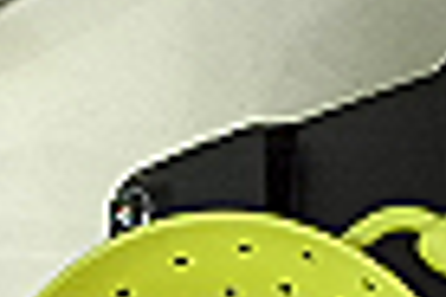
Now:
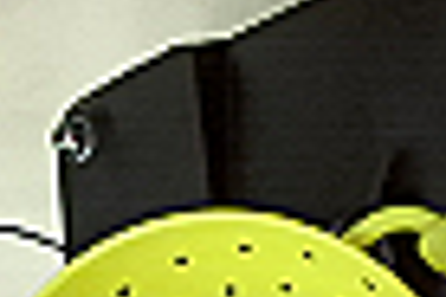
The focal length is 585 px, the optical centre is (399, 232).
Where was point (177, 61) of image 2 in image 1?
[249, 138]
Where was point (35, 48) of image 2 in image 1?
[93, 104]
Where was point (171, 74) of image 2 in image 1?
[240, 150]
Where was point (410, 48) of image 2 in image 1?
out of view
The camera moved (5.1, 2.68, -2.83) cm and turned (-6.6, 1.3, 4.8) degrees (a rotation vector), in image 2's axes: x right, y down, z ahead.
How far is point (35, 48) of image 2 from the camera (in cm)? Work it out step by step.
Match in image 1: (93, 104)
Lens distortion: small
With the camera's turn undone = (93, 104) rotated by (6.6, -1.3, -4.8) degrees = (53, 57)
Disparity in x = 53 − 35 = 18 px
Pixels from centre = 53 − 399 = -346 px
Depth = (focal length × move right − pixels from centre × move ahead) ÷ disparity = (585 × 5.1 − (-346) × (-2.83)) ÷ 18 = (2983.5 − 979.18) ÷ 18 = 2004.32 ÷ 18 = 111.4 cm
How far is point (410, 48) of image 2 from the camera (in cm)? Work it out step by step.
Match in image 1: out of view, so can't triangulate
Depth ≈ 47.0 cm
